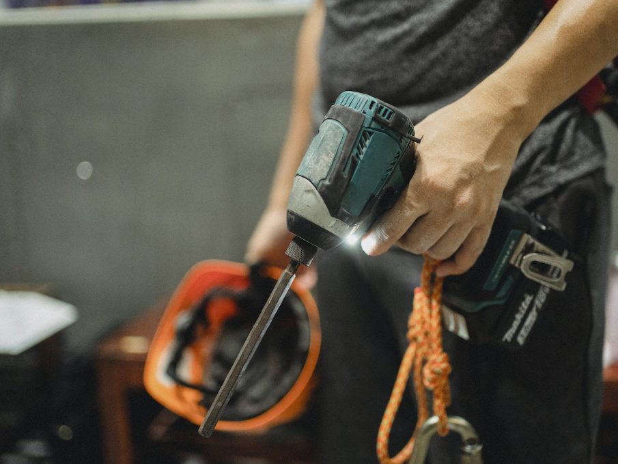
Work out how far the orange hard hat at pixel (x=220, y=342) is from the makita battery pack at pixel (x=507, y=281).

~52.0 centimetres.

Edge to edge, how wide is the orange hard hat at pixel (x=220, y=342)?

~21.4 centimetres.

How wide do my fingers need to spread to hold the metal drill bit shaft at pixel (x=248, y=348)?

~0.8 centimetres.

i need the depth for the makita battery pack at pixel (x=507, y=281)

~49.1 centimetres.

